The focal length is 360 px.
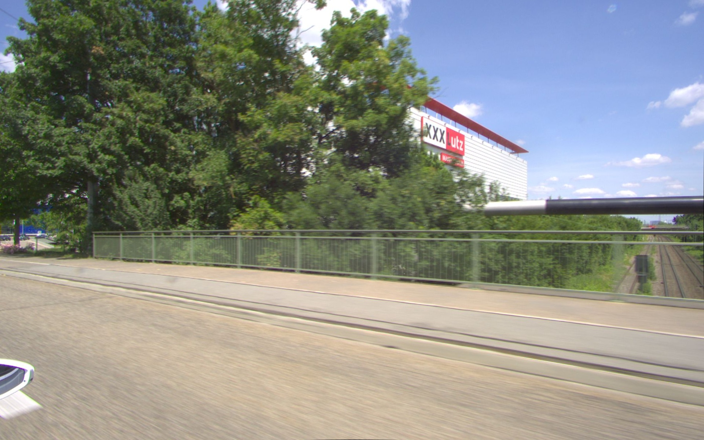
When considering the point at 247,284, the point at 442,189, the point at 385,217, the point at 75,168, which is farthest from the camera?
the point at 75,168

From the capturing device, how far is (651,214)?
19.7 meters

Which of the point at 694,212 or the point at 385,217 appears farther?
the point at 694,212

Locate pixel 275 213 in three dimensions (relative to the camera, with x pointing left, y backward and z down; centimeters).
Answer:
(311, -1460, -52)

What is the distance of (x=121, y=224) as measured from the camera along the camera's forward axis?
18491mm

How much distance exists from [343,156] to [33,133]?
1269 cm

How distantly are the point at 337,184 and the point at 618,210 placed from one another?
17429mm

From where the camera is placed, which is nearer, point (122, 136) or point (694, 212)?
point (122, 136)

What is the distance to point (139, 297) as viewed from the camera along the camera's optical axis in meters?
7.59

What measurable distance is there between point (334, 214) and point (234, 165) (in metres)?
8.64

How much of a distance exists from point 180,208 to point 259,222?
5883 millimetres

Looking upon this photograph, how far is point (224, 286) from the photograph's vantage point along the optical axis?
25.5 ft

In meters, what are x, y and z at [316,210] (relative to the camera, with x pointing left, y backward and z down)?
(1.18, -11.96, -0.51)

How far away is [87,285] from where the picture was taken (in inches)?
351

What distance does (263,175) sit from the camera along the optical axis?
15.4m

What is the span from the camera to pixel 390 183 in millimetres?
13879

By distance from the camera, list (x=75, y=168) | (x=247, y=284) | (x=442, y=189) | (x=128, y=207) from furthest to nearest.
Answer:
(x=75, y=168), (x=128, y=207), (x=442, y=189), (x=247, y=284)

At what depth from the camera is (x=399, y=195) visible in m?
13.0

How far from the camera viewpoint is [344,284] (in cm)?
807

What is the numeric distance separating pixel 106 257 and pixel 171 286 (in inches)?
425

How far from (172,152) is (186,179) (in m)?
1.33

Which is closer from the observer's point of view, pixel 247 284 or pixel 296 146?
pixel 247 284

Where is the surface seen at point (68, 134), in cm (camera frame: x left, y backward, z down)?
(1250, -1582, -388)
